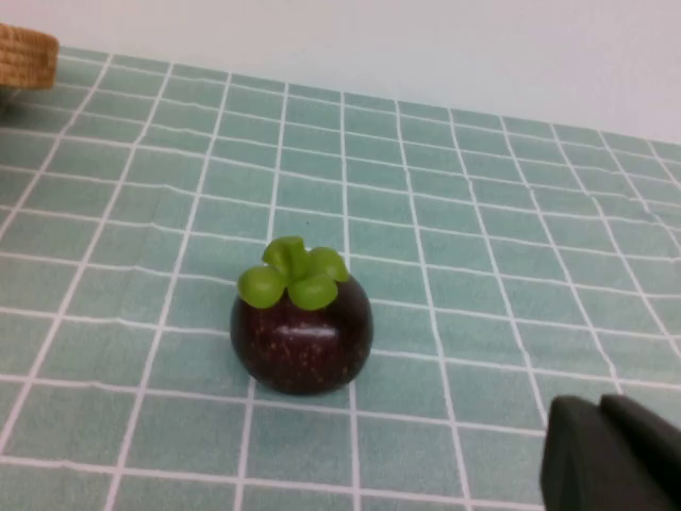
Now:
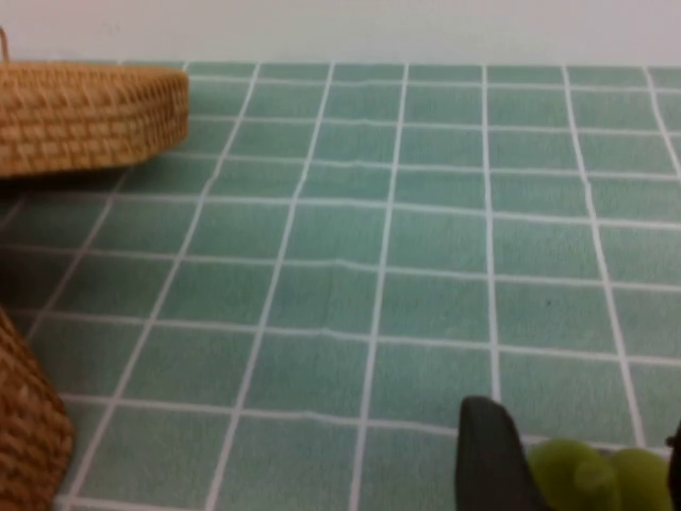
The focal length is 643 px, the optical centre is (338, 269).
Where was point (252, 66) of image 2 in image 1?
[107, 55]
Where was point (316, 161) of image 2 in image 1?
[154, 124]
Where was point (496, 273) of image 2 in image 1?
[276, 204]
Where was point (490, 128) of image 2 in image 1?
[286, 123]
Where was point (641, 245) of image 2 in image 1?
[372, 199]
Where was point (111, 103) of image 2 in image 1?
[9, 38]
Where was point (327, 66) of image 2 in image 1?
[168, 64]
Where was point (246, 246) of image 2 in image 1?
[94, 170]
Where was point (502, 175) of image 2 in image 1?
[291, 150]
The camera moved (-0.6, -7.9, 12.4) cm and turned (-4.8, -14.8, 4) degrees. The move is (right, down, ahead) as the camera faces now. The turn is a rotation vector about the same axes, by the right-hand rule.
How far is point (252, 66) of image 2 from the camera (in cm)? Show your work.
In image 1: (107, 55)
Lens distortion: small
With the camera's turn undone = (107, 55) rotated by (4.8, 14.8, -4) degrees = (263, 19)
Shift in y = 19 - 66 = -47 px
Pixels from centre = 19 - 269 = -250 px
Depth = (focal length * move down - pixels from centre * move ahead) / shift = (643 * (-7.9) - (-250) * 12.4) / (-47) = (-5079.7 - (-3100)) / (-47) = -1979.7 / (-47) = 42.1 cm
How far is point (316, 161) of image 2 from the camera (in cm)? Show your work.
In image 1: (154, 124)
Lens distortion: small
With the camera's turn undone = (154, 124) rotated by (4.8, 14.8, -4) degrees = (312, 81)
Shift in y = 81 - 161 = -80 px
Pixels from centre = 81 - 269 = -188 px
Depth = (focal length * move down - pixels from centre * move ahead) / shift = (643 * (-7.9) - (-188) * 12.4) / (-80) = (-5079.7 - (-2331.2)) / (-80) = -2748.5 / (-80) = 34.4 cm
